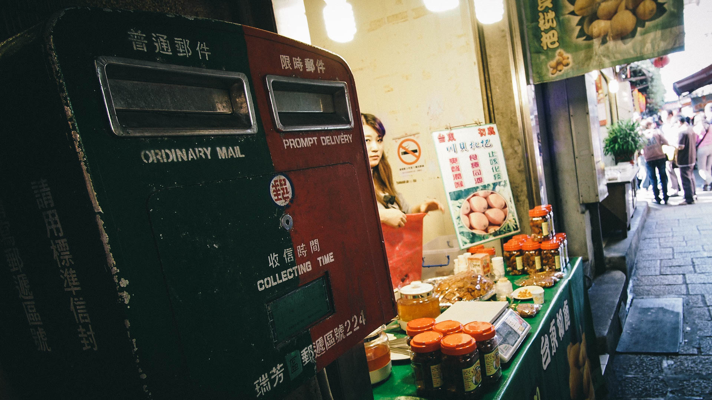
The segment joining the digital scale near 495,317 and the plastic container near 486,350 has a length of 0.23 metres.
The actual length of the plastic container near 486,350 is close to 0.17 metres.
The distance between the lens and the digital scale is 1.53 metres.
